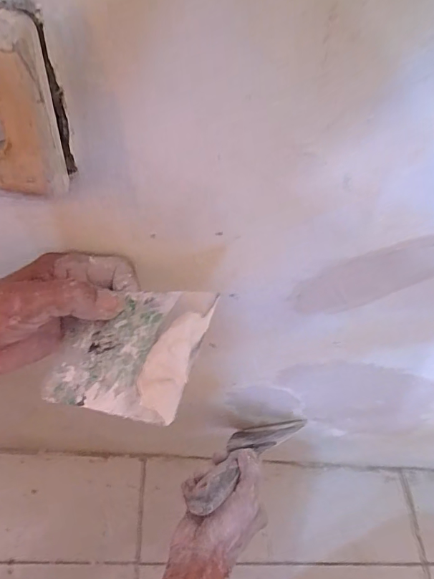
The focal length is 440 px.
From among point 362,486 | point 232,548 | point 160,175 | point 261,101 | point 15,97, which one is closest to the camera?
point 15,97

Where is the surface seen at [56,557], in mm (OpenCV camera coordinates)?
(-229, 383, 568)

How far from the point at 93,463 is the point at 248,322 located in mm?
439

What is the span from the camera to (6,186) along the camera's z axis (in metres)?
0.224

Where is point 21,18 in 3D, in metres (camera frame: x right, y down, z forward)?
(-0.075, -0.101, 0.178)

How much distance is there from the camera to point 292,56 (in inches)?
7.96

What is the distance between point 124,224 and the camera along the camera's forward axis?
0.278 metres

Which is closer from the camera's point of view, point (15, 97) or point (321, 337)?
point (15, 97)

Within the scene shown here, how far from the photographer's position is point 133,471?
643mm

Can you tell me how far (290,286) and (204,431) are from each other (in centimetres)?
31.2

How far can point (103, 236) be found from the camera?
11.22 inches

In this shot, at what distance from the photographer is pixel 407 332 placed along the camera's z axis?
36.6 centimetres

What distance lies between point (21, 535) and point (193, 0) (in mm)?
676

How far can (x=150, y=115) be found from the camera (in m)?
0.219

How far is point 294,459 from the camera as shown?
0.645m

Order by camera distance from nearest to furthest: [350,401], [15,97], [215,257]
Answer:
1. [15,97]
2. [215,257]
3. [350,401]

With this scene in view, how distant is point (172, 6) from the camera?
184 millimetres

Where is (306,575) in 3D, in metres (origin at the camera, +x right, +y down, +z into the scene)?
(0.124, 0.394, 0.564)

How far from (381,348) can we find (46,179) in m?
0.301

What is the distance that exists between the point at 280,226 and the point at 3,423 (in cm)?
46.7

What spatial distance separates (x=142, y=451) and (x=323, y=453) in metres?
0.272

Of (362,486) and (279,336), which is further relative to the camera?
(362,486)

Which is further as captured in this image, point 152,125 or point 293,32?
point 152,125
